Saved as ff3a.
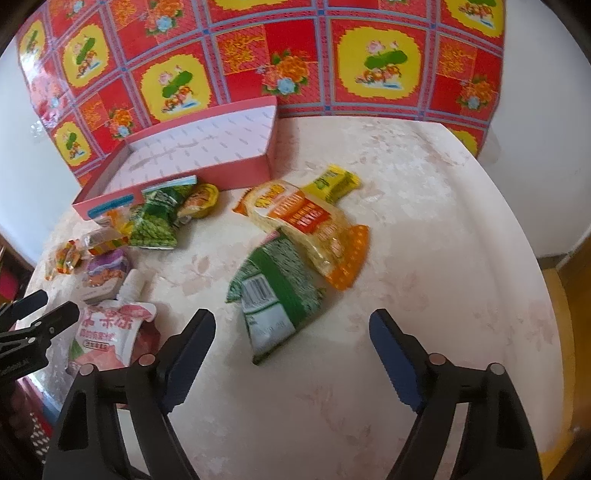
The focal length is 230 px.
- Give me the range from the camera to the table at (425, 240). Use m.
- Approx. 0.151 m.
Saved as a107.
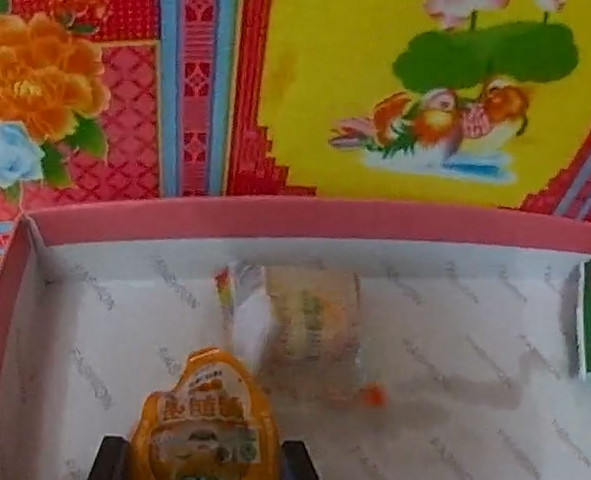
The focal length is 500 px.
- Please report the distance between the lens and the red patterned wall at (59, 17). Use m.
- Approx. 0.101 m.
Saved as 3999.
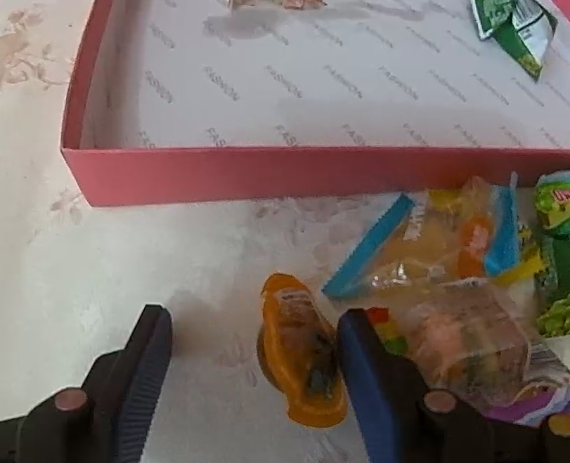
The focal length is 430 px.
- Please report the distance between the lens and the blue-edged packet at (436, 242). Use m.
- Approx. 0.118 m.
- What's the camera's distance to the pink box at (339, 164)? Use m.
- Approx. 0.131 m.
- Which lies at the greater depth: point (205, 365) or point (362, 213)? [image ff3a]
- Point (362, 213).
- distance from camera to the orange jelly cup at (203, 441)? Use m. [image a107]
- Approx. 0.105 m.
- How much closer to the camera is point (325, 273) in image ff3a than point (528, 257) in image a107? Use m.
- 0.052 m.
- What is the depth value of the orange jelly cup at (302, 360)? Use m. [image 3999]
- Approx. 0.109 m.
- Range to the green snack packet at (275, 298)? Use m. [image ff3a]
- Approx. 0.109 m.
